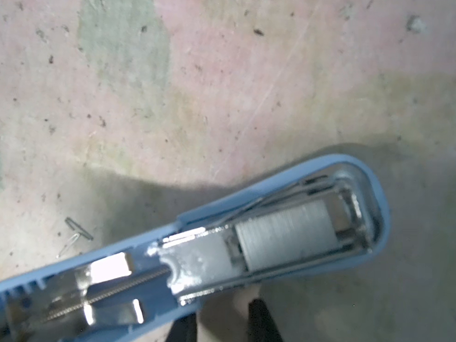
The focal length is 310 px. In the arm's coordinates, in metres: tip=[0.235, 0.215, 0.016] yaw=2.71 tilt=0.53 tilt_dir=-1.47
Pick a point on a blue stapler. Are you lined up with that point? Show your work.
Blue stapler: pixel (125, 293)
Spot straight below the gripper: (219, 308)
Offset right in the picture ~ -0.020 m
Offset up in the picture ~ 0.012 m
Picture right, in the arm's axes = (cos(yaw), sin(yaw)) = (cos(2.71), sin(2.71)) = (-0.908, 0.418)
Picture up, in the arm's axes = (-sin(yaw), cos(yaw)) = (-0.418, -0.908)
Move = offset right * picture right + offset up * picture up = -0.020 * (-0.908, 0.418) + 0.012 * (-0.418, -0.908) = (0.013, -0.019) m
Target = tip + move = (0.235, 0.215) + (0.013, -0.019) = (0.248, 0.196) m
Length of the move = sqrt(0.013**2 + (-0.019)**2) = 0.023 m
Lined up (within 0.02 m)? 0.023 >= 0.02, so no
